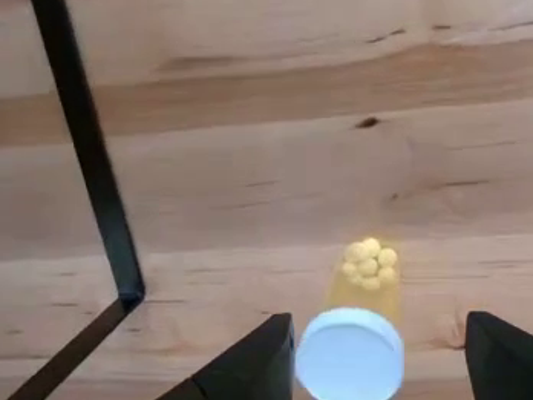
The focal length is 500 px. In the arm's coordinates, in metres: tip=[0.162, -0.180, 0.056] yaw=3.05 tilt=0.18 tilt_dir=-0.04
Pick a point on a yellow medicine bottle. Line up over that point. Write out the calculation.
Yellow medicine bottle: at (349, 347)
Where the gripper would land: (408, 227)
Error right in the picture ≈ -0.009 m
Error up in the picture ≈ -0.009 m
Picture right, in the arm's axes = (cos(yaw), sin(yaw)) = (cos(3.05), sin(3.05)) = (-0.996, 0.091)
Picture up, in the arm's axes = (-sin(yaw), cos(yaw)) = (-0.091, -0.996)
Move = error right * picture right + error up * picture up = -0.009 * (-0.996, 0.091) + (-0.009) * (-0.091, -0.996) = (0.010, 0.008) m
Goal = tip + move = (0.162, -0.180) + (0.010, 0.008) = (0.172, -0.172) m
Length of the move = sqrt(0.010^2 + 0.008^2) = 0.013 m
Lined up already (within 0.02 m)? 0.013 < 0.02, so yes
